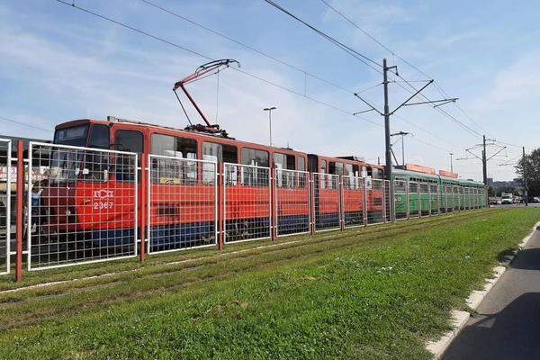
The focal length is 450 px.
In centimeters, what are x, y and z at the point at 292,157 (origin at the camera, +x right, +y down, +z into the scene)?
(89, -89, 1831)

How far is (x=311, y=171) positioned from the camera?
789 inches

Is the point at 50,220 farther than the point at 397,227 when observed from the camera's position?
No

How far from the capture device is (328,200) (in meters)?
18.9

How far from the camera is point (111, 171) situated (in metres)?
9.70

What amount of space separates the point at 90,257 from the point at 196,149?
493 centimetres

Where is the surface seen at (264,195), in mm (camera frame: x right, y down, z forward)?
(-192, 517, 14883)

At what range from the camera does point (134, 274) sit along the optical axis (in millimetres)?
8406

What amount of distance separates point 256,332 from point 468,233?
12542 mm

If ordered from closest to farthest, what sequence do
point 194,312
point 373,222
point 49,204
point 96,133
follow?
point 194,312 < point 49,204 < point 96,133 < point 373,222

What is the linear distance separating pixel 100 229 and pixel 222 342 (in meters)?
6.22

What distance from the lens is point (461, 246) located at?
468 inches

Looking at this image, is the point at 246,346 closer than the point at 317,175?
Yes

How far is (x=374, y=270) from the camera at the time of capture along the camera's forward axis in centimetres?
804

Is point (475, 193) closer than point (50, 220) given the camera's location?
No

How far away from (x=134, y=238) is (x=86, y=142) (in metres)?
3.01

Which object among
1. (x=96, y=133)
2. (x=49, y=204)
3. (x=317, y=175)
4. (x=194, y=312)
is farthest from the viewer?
(x=317, y=175)

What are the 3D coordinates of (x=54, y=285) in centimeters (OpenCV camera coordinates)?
(-352, 172, 739)

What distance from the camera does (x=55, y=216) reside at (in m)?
8.59

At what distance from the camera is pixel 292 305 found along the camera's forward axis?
5.52 meters

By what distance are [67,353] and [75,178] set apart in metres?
5.95

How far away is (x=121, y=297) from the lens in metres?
6.57

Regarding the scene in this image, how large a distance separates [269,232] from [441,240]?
5.43 meters
